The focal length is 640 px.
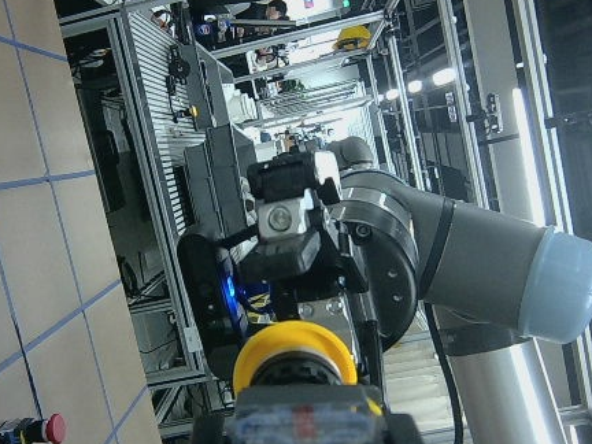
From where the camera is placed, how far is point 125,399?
4.115ft

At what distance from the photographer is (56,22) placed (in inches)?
50.57

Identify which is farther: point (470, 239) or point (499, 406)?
point (499, 406)

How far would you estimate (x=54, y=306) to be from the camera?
3.357 feet

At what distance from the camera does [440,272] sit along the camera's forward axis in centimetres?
42.6

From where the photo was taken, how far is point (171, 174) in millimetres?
2074

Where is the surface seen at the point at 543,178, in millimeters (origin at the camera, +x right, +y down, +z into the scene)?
(550, -97, 1462)

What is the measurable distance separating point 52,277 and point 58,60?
474 mm

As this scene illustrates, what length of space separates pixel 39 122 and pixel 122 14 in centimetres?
94.0

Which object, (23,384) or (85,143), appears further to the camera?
(85,143)

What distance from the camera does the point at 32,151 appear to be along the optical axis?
1.055 m

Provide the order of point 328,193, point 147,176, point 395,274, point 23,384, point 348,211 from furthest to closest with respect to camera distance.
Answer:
point 147,176, point 23,384, point 348,211, point 395,274, point 328,193

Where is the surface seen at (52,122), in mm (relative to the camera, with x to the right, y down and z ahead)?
(-456, -187, 1166)

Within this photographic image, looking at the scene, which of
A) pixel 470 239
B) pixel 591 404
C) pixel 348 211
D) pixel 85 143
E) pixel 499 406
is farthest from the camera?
pixel 591 404

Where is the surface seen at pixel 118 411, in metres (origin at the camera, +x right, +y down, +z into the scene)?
(-0.341, 0.365, 1.202)

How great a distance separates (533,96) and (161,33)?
1.461 meters

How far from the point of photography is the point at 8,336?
864 mm

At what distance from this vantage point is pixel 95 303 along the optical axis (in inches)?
47.19

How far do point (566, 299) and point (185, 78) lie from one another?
231.3 centimetres

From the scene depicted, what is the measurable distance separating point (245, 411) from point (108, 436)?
110.1 cm

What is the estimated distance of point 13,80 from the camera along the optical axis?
103.6 cm

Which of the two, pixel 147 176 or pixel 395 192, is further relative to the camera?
pixel 147 176

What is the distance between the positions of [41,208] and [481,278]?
83.5 centimetres
